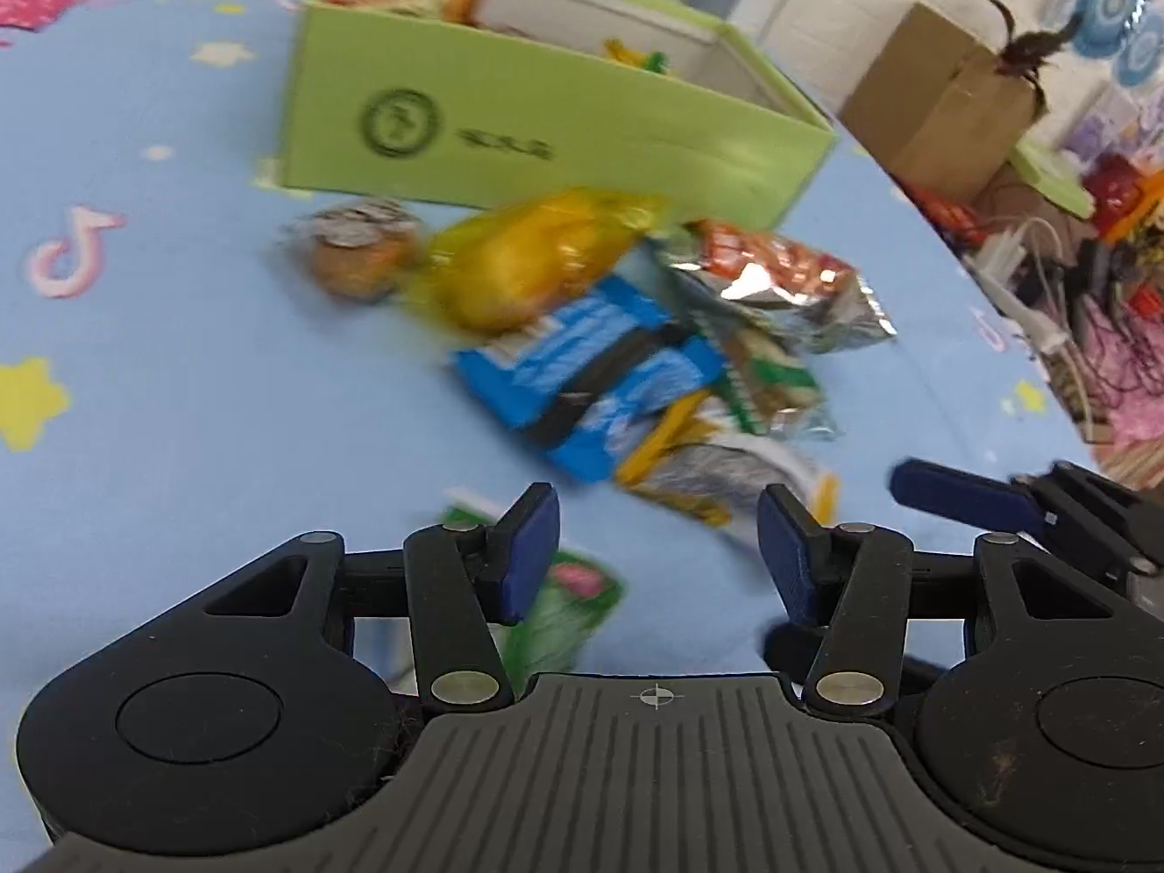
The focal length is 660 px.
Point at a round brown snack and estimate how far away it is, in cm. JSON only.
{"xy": [352, 249], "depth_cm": 22.0}
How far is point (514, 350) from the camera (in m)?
0.238
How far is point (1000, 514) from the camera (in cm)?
20.1
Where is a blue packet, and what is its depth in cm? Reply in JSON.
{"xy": [580, 374], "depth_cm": 23.7}
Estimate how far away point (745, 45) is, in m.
0.421
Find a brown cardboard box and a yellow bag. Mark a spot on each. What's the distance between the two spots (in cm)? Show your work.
Brown cardboard box: pixel (940, 102), depth ≈ 86.6 cm
Yellow bag: pixel (528, 259), depth ≈ 23.9 cm
Offset in the image plane ≈ 56.6 cm
Depth offset = 86.6 - 23.9 = 62.7 cm
Distance = sqrt(offset in the image plane^2 + depth offset^2) = sqrt(56.6^2 + 62.7^2) = 84.5 cm
